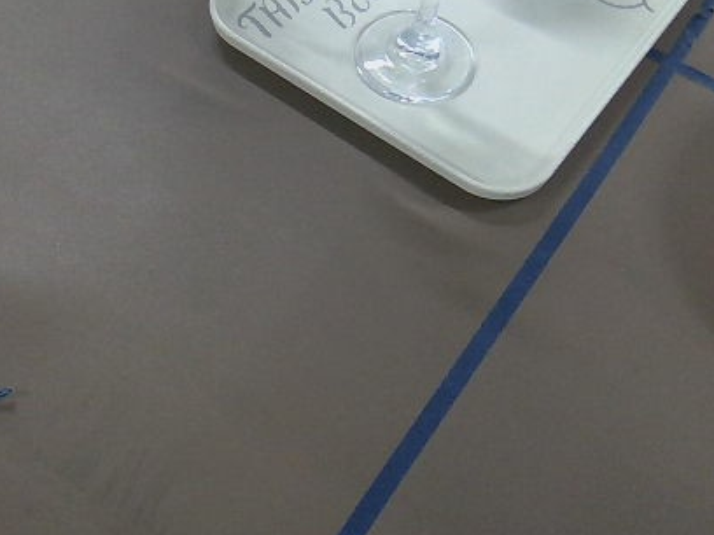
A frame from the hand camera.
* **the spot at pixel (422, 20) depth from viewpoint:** 18.1 inches
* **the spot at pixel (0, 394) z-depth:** 13.8 inches
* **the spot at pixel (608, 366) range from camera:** 15.5 inches
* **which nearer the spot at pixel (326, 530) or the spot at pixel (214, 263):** the spot at pixel (326, 530)
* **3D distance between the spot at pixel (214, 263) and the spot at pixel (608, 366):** 7.7 inches
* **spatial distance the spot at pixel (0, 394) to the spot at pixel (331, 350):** 6.0 inches
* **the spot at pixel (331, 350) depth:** 15.0 inches
